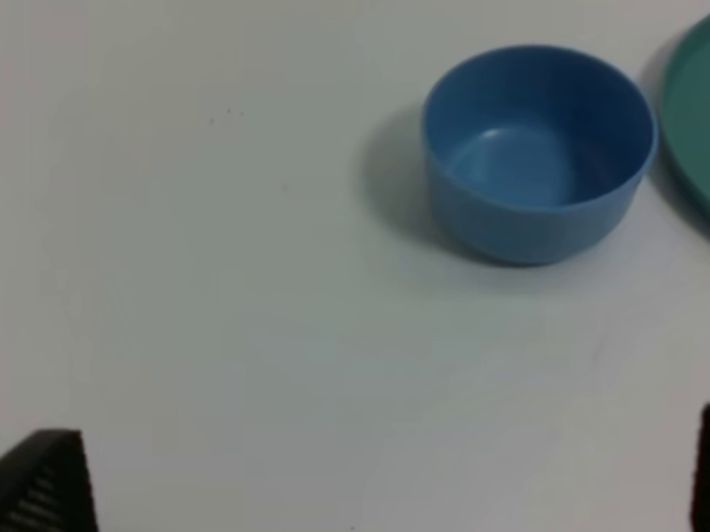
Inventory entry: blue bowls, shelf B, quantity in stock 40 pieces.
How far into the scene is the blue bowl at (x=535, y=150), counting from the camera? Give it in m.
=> 0.479 meters.
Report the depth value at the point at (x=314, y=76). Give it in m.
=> The camera is 0.532 meters from the point at (x=314, y=76).
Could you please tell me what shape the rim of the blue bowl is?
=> Round
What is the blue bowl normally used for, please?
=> It is normally used for holding food or other small items.
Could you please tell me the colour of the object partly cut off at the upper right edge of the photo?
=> Green
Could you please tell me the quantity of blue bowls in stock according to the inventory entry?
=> The inventory entry lists 40 pieces in stock.
